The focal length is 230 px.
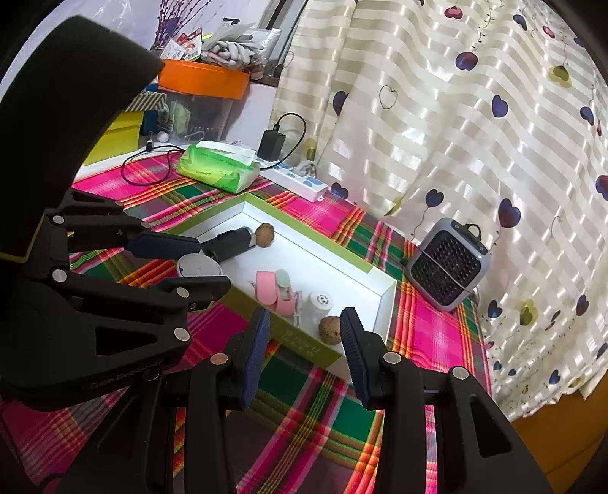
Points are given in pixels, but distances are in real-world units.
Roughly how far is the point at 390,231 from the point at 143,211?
0.493 meters

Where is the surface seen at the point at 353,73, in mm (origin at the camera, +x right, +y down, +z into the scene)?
(112, -398, 390)

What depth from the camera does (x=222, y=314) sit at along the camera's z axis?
20.7 cm

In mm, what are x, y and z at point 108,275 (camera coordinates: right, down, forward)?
(-198, 21, 176)

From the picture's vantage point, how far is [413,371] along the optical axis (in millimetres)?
67

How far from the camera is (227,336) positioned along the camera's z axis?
0.192m

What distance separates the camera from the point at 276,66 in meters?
0.493

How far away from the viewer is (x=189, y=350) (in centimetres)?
16.6

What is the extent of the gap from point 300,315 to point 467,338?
0.326 metres

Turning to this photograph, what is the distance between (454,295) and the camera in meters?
0.312

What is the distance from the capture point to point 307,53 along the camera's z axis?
394 millimetres

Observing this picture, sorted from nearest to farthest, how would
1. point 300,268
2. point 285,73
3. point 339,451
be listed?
point 339,451 → point 300,268 → point 285,73

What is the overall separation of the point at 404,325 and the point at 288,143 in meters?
0.485

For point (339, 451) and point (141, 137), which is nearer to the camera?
point (339, 451)

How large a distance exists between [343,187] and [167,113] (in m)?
0.497

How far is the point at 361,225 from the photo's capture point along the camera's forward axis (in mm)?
482

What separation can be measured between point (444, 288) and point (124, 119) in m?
0.673

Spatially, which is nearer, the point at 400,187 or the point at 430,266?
the point at 430,266

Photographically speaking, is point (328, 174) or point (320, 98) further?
point (328, 174)

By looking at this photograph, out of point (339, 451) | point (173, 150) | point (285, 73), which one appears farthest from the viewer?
point (285, 73)

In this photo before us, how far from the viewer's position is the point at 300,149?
1.740ft

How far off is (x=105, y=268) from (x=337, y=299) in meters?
0.270

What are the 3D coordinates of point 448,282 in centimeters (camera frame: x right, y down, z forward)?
(23.1, 4.3, 31.6)
